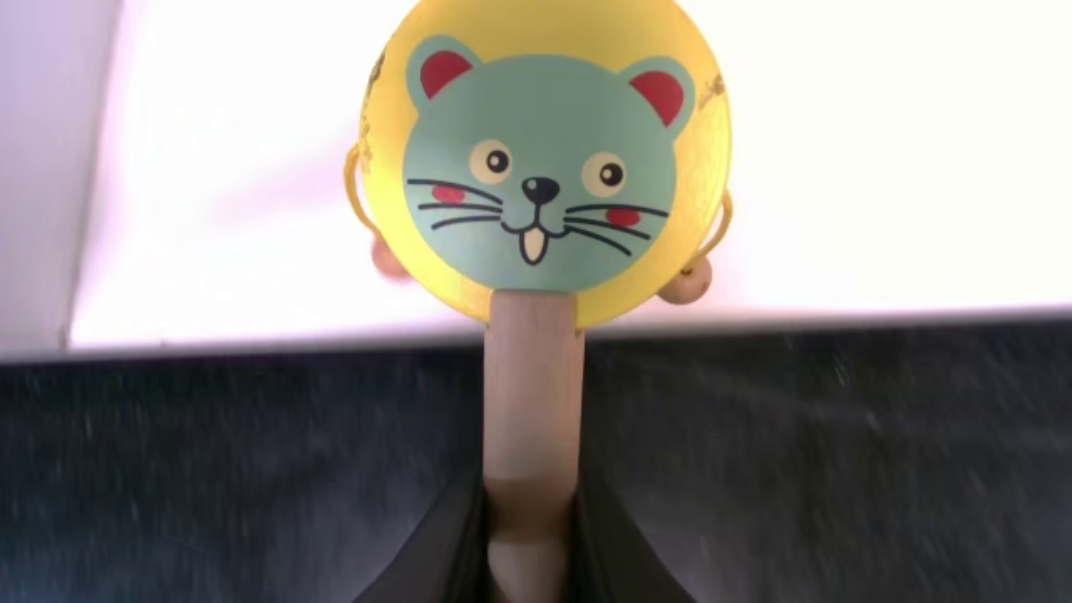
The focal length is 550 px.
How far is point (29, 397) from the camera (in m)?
0.201
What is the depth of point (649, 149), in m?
0.072
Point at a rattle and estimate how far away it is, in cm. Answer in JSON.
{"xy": [538, 161], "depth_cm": 7.3}
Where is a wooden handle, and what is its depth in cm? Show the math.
Location: (533, 340)
Edge pixels: (484, 447), (578, 447)
Size in pixels = 578 - 484 = 94 px
Real size ≈ 1.4 cm
Depth = focal length * real size / size in pixels = 550 * 1.4 / 94 = 8.2 cm
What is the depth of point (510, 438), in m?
0.080
